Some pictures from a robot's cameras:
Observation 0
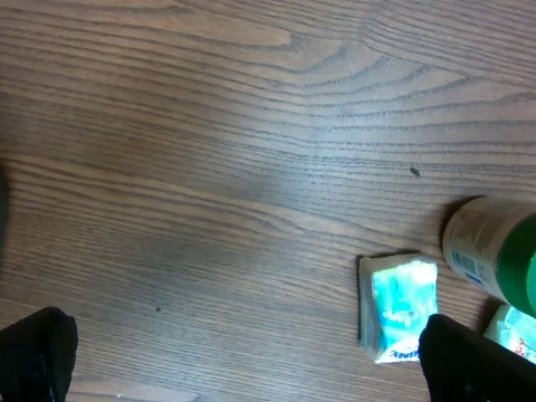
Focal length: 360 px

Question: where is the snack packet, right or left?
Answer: Right.

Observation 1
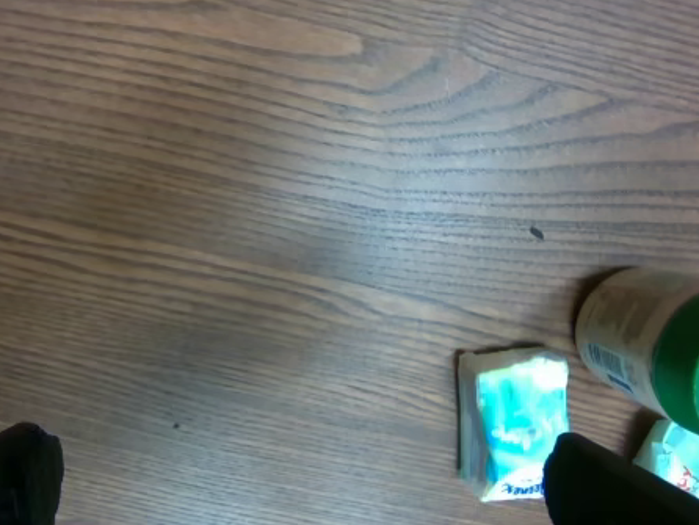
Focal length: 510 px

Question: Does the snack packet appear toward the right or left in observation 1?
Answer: Right.

